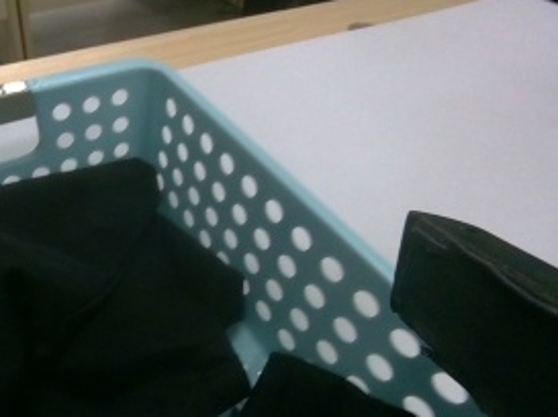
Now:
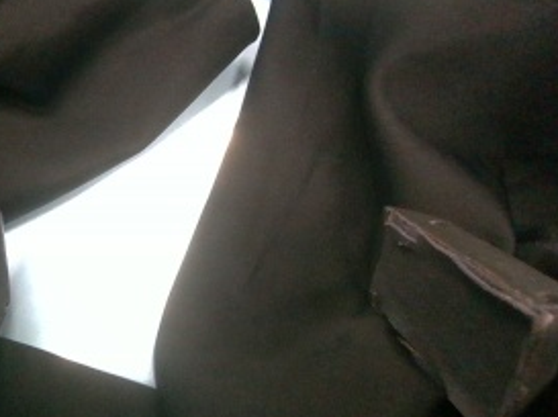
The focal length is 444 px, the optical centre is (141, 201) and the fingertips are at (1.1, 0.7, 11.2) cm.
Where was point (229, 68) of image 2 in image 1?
[227, 412]
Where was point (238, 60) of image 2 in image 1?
[233, 407]
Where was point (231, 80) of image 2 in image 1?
out of view
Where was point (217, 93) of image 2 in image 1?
out of view
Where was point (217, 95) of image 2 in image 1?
out of view
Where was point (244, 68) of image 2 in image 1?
[236, 411]
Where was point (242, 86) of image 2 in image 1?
out of view
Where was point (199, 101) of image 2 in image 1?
out of view
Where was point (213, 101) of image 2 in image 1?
out of view
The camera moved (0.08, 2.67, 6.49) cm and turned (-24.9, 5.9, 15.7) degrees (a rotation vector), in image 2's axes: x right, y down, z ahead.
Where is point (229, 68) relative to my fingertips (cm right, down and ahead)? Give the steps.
Same point in image 1: (227, 412)
Lens distortion: small
With the camera's turn undone = (227, 412) rotated by (24.9, -5.9, -15.7) degrees = (198, 184)
Parallax in y = 184 - 68 = 116 px
Pixels from centre = 184 - 201 = -17 px
Depth = (focal length * move down - pixels from centre * move ahead) / parallax = (444 * 2.67 - (-17) * 6.49) / 116 = (1185.48 - (-110.33)) / 116 = 1295.81 / 116 = 11.2 cm
Right of the camera = (x - centre x) * depth / focal length = (229 - 141) * 11.2 / 444 = 2.2 cm
Down from the camera = (y - centre y) * depth / focal length = (68 - 201) * 11.2 / 444 = -3.4 cm
From the fingertips = (right, down, depth) - fingertips = (2.2, -3.4, 11.2) - (1.1, 0.7, 11.2) = (1.1, -4.1, 0.0) cm
Between the fingers? no
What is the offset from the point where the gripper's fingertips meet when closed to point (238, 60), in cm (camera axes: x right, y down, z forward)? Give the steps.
Same point in image 1: (233, 407)
Lens distortion: small
With the camera's turn undone = (233, 407) rotated by (24.9, -5.9, -15.7) degrees = (202, 179)
Parallax in y = 179 - 60 = 119 px
Pixels from centre = 179 - 201 = -22 px
Depth = (focal length * move down - pixels from centre * move ahead) / parallax = (444 * 2.67 - (-22) * 6.49) / 119 = (1185.48 - (-142.78)) / 119 = 1328.26 / 119 = 11.2 cm
Right of the camera = (x - centre x) * depth / focal length = (238 - 141) * 11.2 / 444 = 2.4 cm
Down from the camera = (y - centre y) * depth / focal length = (60 - 201) * 11.2 / 444 = -3.6 cm
From the fingertips = (right, down, depth) - fingertips = (2.4, -3.6, 11.2) - (1.1, 0.7, 11.2) = (1.3, -4.3, 0.0) cm
Between the fingers? no
